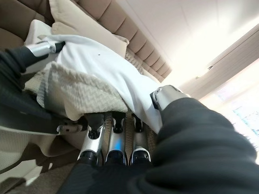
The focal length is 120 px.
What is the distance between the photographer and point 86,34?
83.5 centimetres

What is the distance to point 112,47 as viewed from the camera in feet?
3.439
